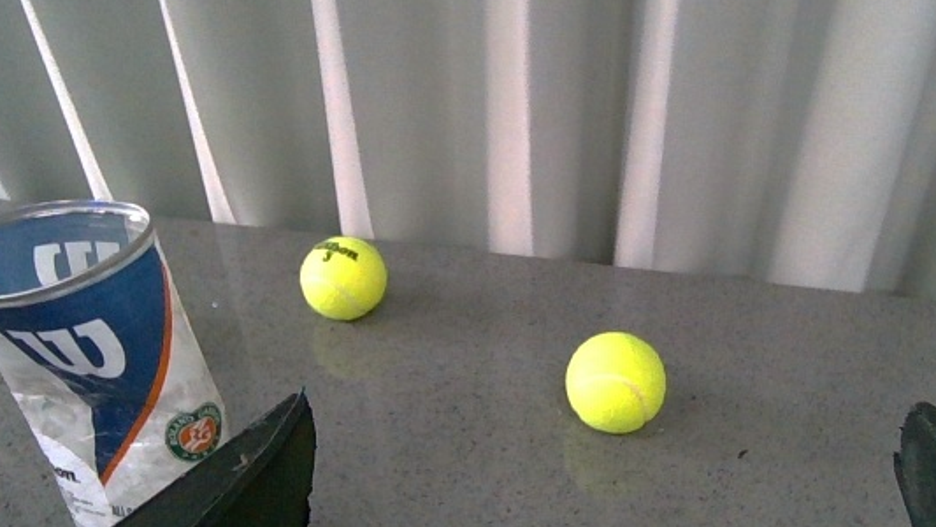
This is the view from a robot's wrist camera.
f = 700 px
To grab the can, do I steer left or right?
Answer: left
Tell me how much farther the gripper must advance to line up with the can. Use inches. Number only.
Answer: 5.5
